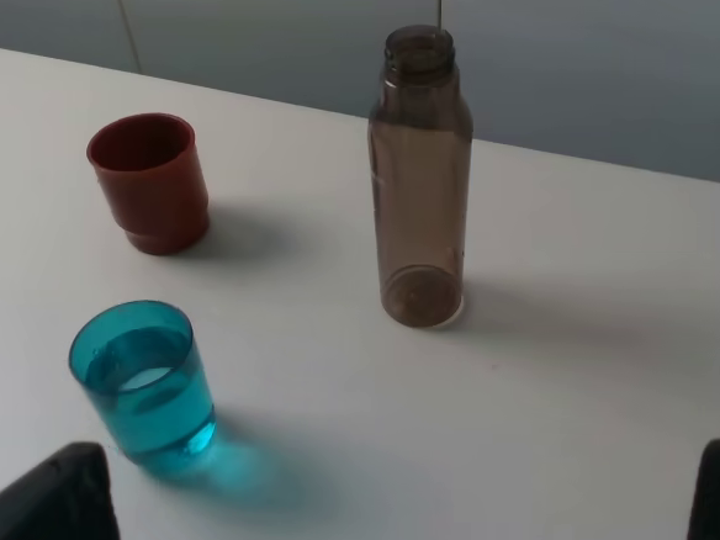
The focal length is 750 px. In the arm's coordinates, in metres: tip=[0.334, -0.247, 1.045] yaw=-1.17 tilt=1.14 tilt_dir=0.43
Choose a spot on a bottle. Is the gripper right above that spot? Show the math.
Bottle: at (421, 184)
Going straight down, the gripper lands: below the picture
Offset right in the picture ≈ 0.022 m
Offset up in the picture ≈ 0.291 m
Picture right, in the arm's axes = (cos(yaw), sin(yaw)) = (cos(-1.17), sin(-1.17)) = (0.390, -0.921)
Picture up, in the arm's axes = (-sin(yaw), cos(yaw)) = (0.921, 0.390)
Move = offset right * picture right + offset up * picture up = 0.022 * (0.390, -0.921) + 0.291 * (0.921, 0.390) = (0.277, 0.093) m
New position = tip + move = (0.334, -0.247) + (0.277, 0.093) = (0.611, -0.154) m
Distance to move = sqrt(0.277^2 + 0.093^2) = 0.292 m
Lined up (within 0.02 m)? 0.292 >= 0.02, so no
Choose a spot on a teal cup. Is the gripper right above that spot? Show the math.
Teal cup: at (144, 387)
Going straight down, the gripper lands: below the picture
Offset right in the picture ≈ -0.136 m
Offset up in the picture ≈ 0.177 m
Picture right, in the arm's axes = (cos(yaw), sin(yaw)) = (cos(-1.17), sin(-1.17)) = (0.390, -0.921)
Picture up, in the arm's axes = (-sin(yaw), cos(yaw)) = (0.921, 0.390)
Move = offset right * picture right + offset up * picture up = -0.136 * (0.390, -0.921) + 0.177 * (0.921, 0.390) = (0.110, 0.194) m
New position = tip + move = (0.334, -0.247) + (0.110, 0.194) = (0.444, -0.053) m
Distance to move = sqrt(0.110^2 + 0.194^2) = 0.223 m
Lined up (within 0.02 m)? 0.223 >= 0.02, so no
